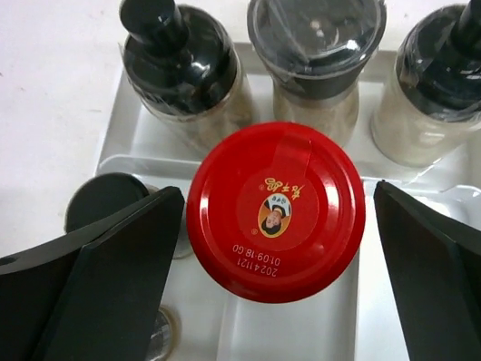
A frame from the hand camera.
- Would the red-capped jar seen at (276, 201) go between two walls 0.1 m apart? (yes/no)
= Yes.
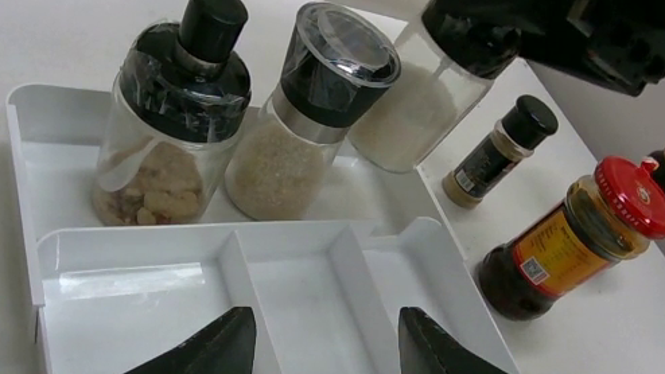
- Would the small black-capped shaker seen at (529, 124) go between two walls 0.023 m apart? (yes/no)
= No.
